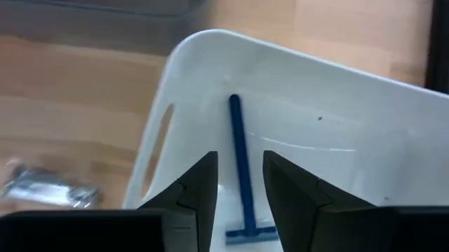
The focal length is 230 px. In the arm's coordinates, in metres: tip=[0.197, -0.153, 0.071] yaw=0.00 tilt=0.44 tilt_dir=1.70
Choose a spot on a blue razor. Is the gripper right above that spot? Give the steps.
Blue razor: pixel (238, 164)
Spot straight below the gripper: (242, 156)
Offset right in the picture ≈ -0.003 m
Offset up in the picture ≈ -0.007 m
Picture right, in the arm's axes = (cos(yaw), sin(yaw)) = (cos(0.00), sin(0.00)) = (1.000, 0.000)
Picture up, in the arm's axes = (-sin(yaw), cos(yaw)) = (0.000, 1.000)
Move = offset right × picture right + offset up × picture up = -0.003 × (1.000, 0.000) + (-0.007) × (0.000, 1.000) = (-0.003, -0.007) m
New position = tip + move = (0.197, -0.153) + (-0.003, -0.007) = (0.194, -0.160) m
Distance to move = √((-0.003)² + (-0.007)²) = 0.008 m
Lined up (within 0.02 m)? 0.008 < 0.02, so yes
